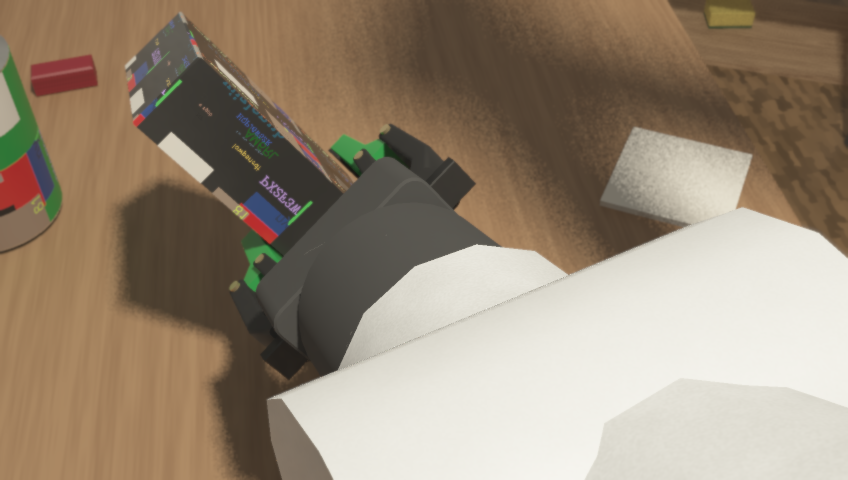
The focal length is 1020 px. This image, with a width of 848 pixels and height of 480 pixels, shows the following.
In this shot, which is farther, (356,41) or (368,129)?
(356,41)

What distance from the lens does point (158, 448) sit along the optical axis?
479mm

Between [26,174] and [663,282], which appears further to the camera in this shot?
[26,174]

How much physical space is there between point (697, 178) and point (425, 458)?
17.96 inches

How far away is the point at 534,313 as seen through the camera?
0.21 metres

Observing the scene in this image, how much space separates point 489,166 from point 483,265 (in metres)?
0.36

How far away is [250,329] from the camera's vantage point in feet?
1.24

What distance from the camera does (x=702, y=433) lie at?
169 mm

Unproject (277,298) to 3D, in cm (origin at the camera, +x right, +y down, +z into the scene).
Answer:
(-4.8, 1.9, 33.5)

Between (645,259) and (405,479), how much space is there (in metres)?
0.08

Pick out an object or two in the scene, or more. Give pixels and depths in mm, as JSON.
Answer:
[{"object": "block", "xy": [63, 75], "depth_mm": 672}]

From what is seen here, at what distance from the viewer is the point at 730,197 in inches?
23.09

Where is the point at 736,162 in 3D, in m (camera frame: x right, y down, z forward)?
(0.187, -0.046, 0.608)

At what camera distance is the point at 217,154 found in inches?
15.76

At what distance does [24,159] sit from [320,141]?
0.577ft

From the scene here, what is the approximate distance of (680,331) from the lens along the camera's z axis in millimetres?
197

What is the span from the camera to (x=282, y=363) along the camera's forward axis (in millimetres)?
367

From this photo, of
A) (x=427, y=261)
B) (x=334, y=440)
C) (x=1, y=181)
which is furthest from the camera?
(x=1, y=181)
